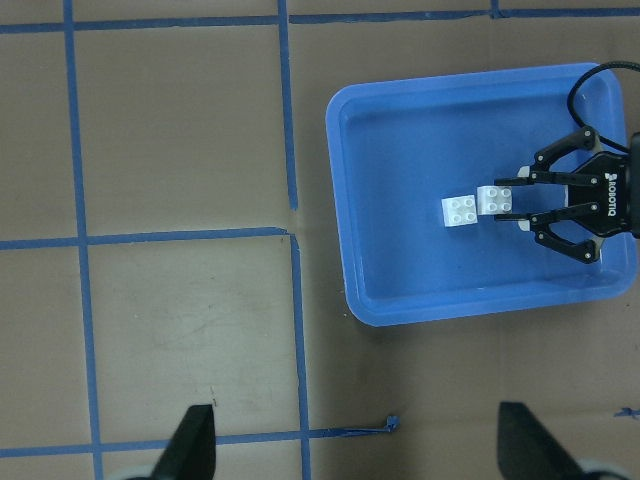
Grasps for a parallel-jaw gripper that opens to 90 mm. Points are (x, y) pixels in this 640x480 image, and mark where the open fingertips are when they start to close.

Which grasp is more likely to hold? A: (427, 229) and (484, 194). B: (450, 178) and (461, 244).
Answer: B

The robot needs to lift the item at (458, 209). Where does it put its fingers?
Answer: [[453, 190], [459, 232]]

